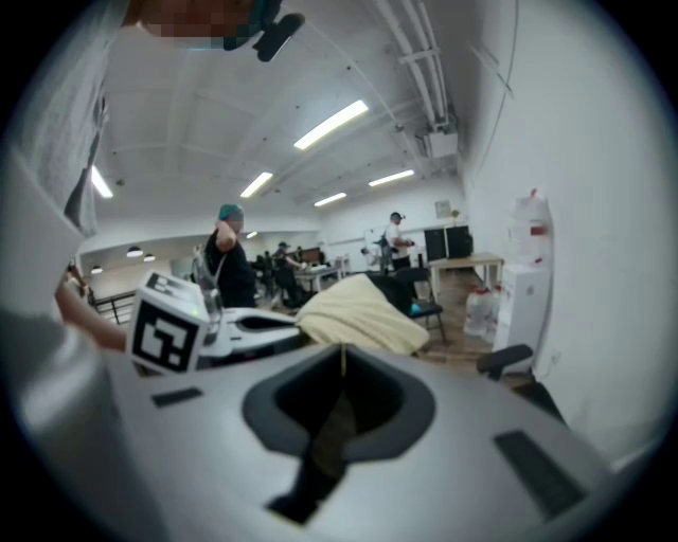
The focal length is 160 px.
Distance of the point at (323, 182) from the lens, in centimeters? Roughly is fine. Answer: 508 cm
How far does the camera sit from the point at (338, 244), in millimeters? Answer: 6506 mm
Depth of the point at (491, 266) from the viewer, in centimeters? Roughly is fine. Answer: 222 cm
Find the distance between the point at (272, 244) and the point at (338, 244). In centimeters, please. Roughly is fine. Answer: 258 cm
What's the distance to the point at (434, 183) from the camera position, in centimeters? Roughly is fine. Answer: 437 cm
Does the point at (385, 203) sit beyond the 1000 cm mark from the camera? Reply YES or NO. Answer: NO
